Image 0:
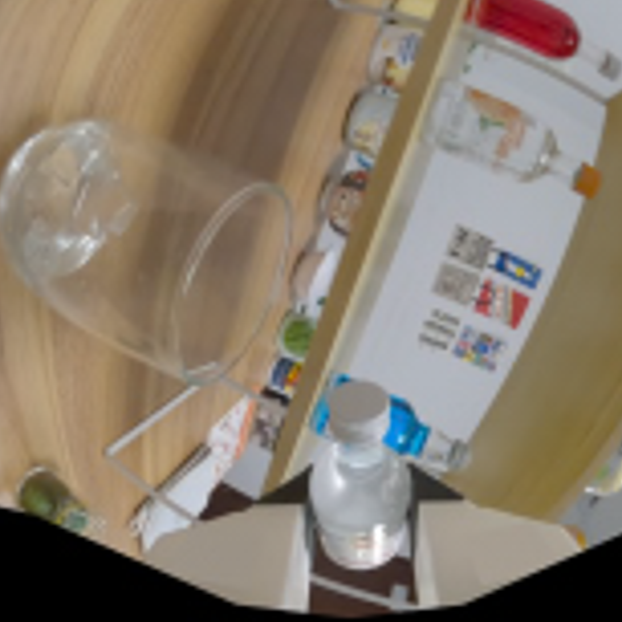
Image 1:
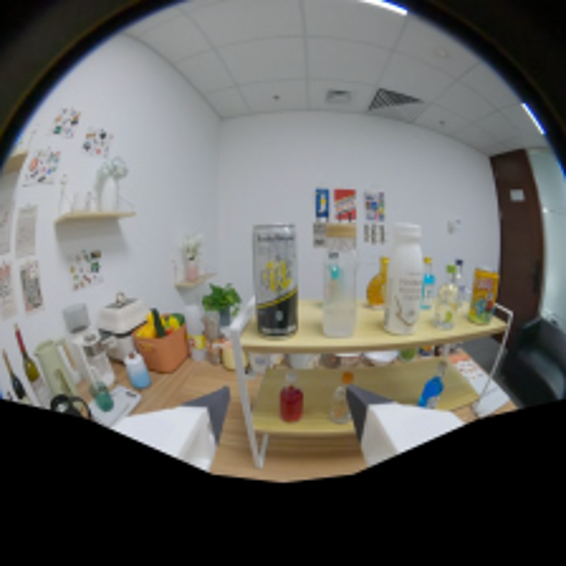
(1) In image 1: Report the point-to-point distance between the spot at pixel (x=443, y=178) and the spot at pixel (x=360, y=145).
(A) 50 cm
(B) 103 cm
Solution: (B) 103 cm
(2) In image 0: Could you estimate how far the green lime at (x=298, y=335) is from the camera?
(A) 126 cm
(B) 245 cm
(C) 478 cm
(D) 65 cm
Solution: (D) 65 cm
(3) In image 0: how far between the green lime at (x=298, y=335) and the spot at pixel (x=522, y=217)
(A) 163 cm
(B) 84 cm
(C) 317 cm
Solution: (A) 163 cm
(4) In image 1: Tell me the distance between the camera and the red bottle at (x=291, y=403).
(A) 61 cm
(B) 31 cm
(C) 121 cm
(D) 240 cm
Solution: (B) 31 cm
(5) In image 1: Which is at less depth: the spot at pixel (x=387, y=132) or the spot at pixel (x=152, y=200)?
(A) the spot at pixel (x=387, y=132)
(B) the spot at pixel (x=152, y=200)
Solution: (B) the spot at pixel (x=152, y=200)
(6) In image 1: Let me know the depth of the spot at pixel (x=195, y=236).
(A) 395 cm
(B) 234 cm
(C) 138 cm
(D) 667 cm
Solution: (C) 138 cm
